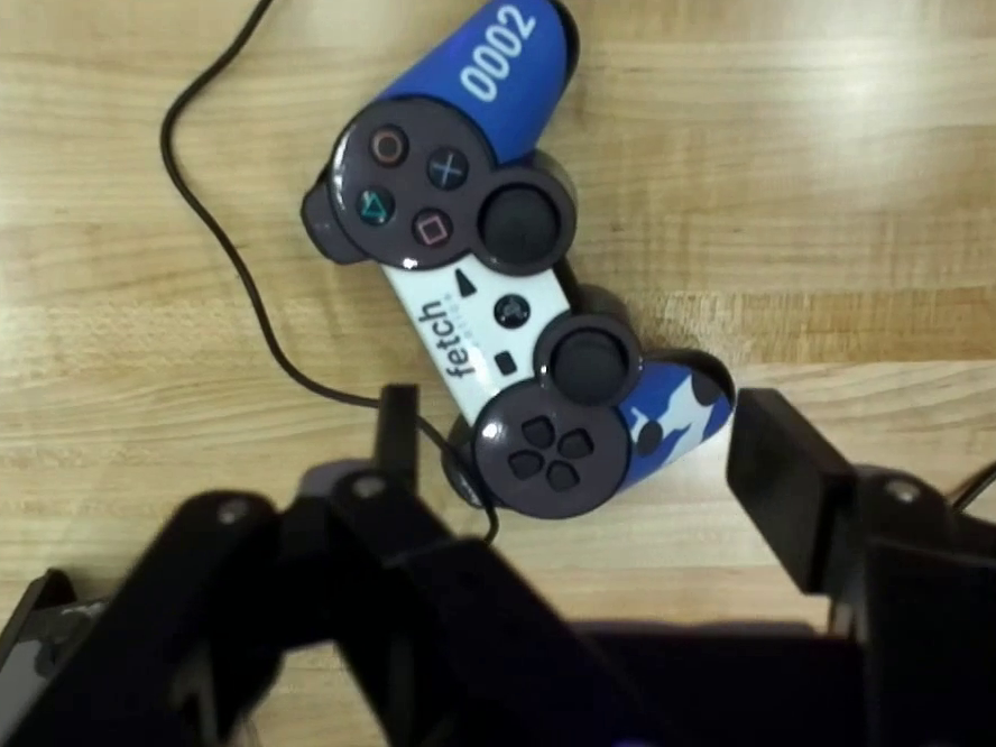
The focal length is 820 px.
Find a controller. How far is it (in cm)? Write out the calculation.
Pixel: (439, 199)
Endpoints: (404, 74), (669, 462)
Span in pixels = √((669 − 404)² + (462 − 74)²) = 470 px
Real span ≈ 13.8 cm
Depth = focal length × real span ÷ span in pixels = 820 × 13.8 ÷ 470 = 24.1 cm
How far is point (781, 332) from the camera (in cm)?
28.4
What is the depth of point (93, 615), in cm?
27.2
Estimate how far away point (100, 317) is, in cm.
28.2
